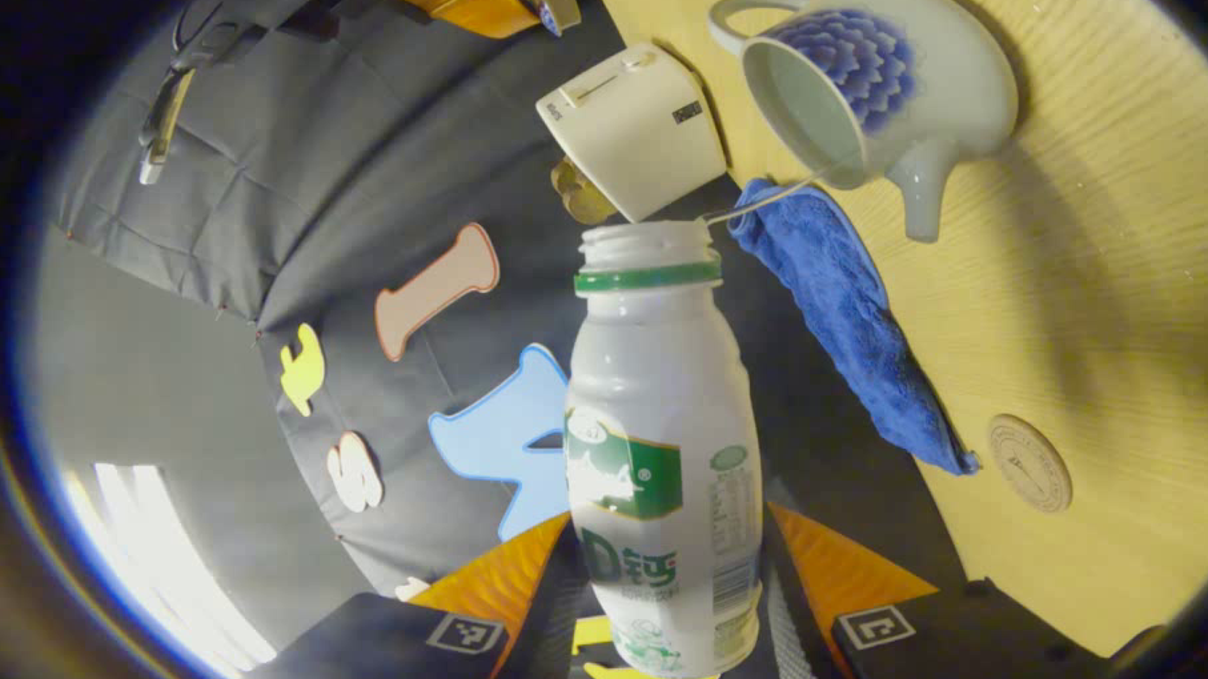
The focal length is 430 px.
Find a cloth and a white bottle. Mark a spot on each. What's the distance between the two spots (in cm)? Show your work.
Cloth: at (794, 232), depth ≈ 41.7 cm
White bottle: at (663, 462), depth ≈ 9.4 cm
Difference across the image ≈ 20.1 cm
Depth difference = 41.7 - 9.4 = 32.3 cm
Straight-line distance = sqrt(difference across the image^2 + depth difference^2) = sqrt(20.1^2 + 32.3^2) = 38.0 cm
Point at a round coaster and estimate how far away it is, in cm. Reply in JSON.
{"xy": [1018, 442], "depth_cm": 22.0}
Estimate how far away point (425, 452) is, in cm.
68.7
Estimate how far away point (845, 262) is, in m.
0.351
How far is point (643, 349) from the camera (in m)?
0.098
